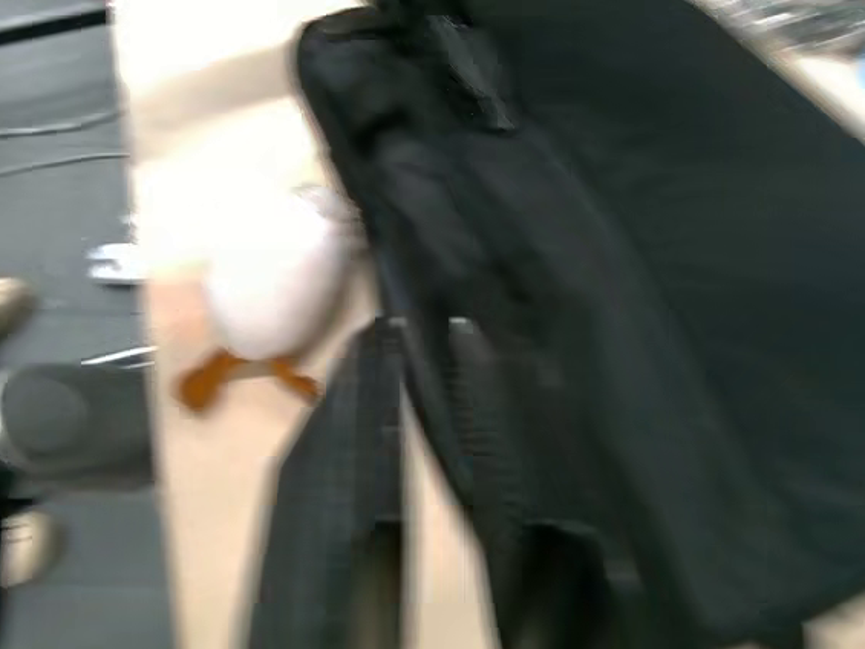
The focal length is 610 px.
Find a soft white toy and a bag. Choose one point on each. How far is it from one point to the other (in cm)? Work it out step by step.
Soft white toy: at (280, 254), depth ≈ 29.0 cm
Bag: at (614, 216), depth ≈ 25.9 cm
Offset across the image ≈ 14.8 cm
Depth offset = 29.0 − 25.9 = 3.1 cm
Distance = √(offset across the image² + depth offset²) = √(14.8² + 3.1²) = 15.1 cm
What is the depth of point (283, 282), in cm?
28.5
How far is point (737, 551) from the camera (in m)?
0.19
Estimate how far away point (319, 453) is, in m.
0.07
